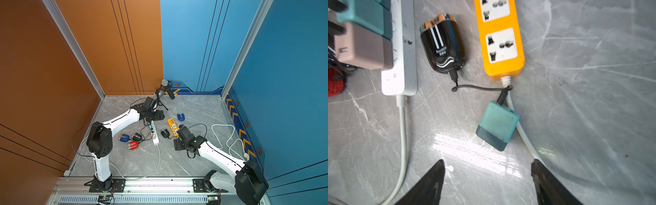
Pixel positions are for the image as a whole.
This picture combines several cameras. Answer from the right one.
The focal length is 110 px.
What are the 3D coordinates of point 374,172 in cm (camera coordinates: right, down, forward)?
(-19.8, 11.7, 20.0)

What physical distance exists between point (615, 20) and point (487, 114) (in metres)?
0.20

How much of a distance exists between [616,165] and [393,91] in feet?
1.01

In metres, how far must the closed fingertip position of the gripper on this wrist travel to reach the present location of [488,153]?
0.07

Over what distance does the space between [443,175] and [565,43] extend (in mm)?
200

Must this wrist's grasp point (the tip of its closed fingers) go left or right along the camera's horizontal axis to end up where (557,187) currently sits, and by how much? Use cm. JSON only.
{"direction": "right", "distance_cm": 3.8}

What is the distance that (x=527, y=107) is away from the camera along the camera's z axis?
160mm

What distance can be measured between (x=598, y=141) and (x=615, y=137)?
0.02 m

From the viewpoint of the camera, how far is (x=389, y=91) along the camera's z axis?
6.68 inches

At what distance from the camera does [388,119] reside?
19.9cm

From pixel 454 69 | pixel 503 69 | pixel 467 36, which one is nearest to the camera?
pixel 503 69

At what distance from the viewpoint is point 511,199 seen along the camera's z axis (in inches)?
6.29

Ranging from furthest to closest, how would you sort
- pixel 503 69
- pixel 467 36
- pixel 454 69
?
1. pixel 467 36
2. pixel 454 69
3. pixel 503 69

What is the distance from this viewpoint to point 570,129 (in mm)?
150

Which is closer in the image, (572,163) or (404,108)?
(572,163)

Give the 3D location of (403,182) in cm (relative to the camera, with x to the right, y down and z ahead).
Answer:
(-14.0, 12.8, 19.0)

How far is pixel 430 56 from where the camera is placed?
0.510 ft

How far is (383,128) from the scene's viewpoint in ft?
0.66

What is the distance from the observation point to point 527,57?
0.16m

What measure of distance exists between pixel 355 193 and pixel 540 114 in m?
0.34

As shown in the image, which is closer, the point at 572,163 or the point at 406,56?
the point at 572,163

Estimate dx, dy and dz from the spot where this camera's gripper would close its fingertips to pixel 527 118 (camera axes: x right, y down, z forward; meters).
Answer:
(0.053, -0.027, 0.065)

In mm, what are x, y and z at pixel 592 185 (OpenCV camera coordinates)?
(130, 100, 144)

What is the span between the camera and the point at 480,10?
145 mm

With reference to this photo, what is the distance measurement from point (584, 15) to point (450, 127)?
0.24m

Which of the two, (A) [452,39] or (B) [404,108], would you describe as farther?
(B) [404,108]

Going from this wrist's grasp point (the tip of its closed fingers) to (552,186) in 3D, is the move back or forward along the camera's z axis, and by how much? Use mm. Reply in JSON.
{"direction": "back", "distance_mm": 28}
